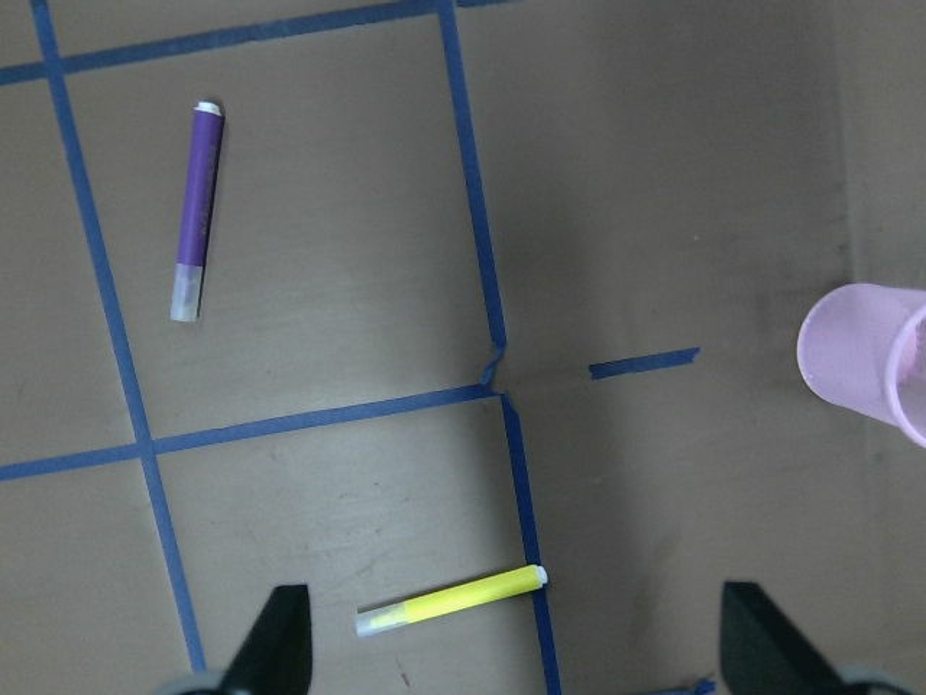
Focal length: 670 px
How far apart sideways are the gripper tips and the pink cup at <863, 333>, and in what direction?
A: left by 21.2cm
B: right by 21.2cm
B

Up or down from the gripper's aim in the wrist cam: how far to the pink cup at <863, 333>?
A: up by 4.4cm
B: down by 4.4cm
A

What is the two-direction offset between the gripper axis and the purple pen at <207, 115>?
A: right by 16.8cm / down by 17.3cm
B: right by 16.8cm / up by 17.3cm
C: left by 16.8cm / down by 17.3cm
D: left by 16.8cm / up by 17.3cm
D

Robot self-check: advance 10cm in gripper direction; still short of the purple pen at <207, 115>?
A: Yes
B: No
A

